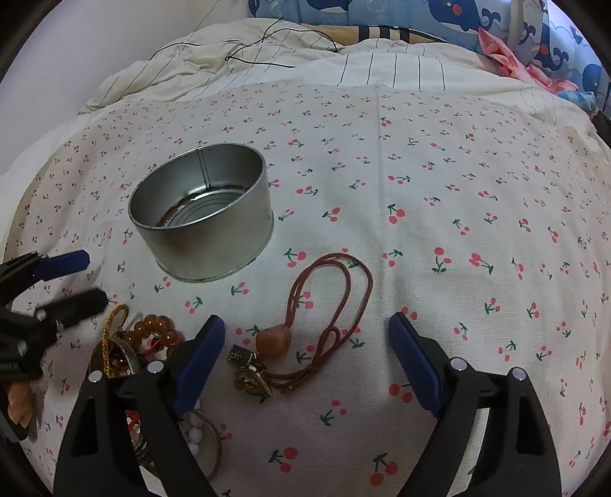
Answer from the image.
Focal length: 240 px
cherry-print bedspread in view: yes
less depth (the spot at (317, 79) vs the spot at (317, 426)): the spot at (317, 426)
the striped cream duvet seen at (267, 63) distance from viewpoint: 49.1 cm
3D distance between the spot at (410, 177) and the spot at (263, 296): 14.4 cm
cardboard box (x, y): not in this picture
